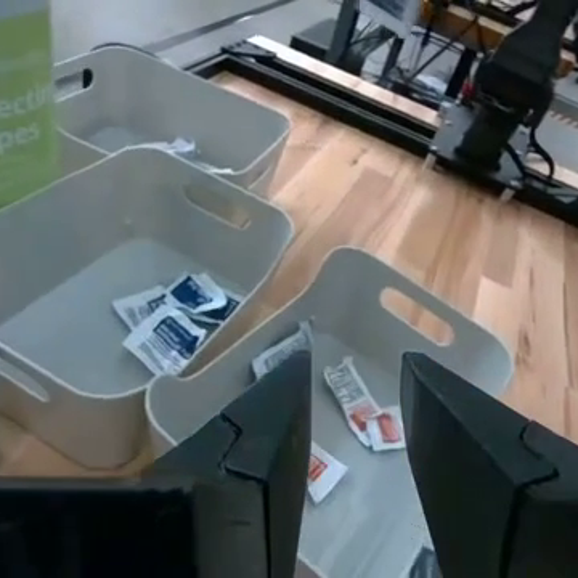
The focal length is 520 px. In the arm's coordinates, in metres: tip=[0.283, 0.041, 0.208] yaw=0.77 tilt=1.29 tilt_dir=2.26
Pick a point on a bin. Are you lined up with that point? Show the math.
Bin: pixel (16, 281)
Where the gripper would land if it went straight down: below the image
Gap right in the image ≈ -0.160 m
Gap up in the image ≈ 0.190 m
Image right, in the arm's axes = (cos(yaw), sin(yaw)) = (cos(0.77), sin(0.77)) = (0.718, 0.696)
Image up, in the arm's axes = (-sin(yaw), cos(yaw)) = (-0.696, 0.718)
Move = gap right · image right + gap up · image up = -0.160 · (0.718, 0.696) + 0.190 · (-0.696, 0.718) = (-0.247, 0.025) m
New position = tip + move = (0.283, 0.041) + (-0.247, 0.025) = (0.036, 0.066) m
Distance to move = √((-0.247)² + 0.025²) = 0.248 m
Lined up (within 0.02 m)? 0.248 ≥ 0.02, so no
